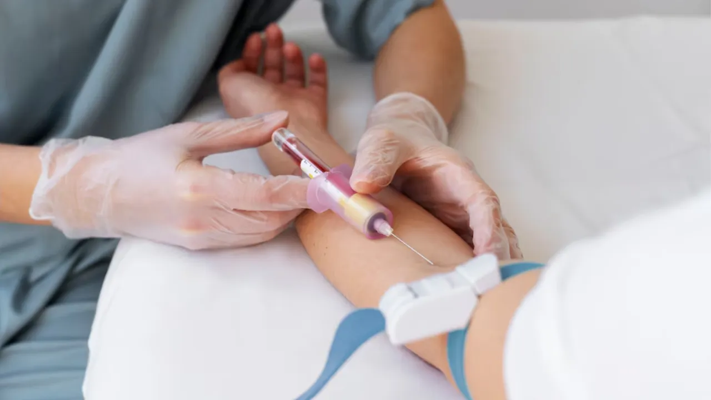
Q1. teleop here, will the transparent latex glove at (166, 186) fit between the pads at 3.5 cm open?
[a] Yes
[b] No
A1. [b]

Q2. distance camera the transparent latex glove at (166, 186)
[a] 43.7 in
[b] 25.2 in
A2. [b]

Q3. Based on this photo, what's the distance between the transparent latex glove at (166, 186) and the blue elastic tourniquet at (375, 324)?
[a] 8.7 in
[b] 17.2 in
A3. [a]

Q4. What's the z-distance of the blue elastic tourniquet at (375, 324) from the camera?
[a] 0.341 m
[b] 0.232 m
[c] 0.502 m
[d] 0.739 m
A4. [c]

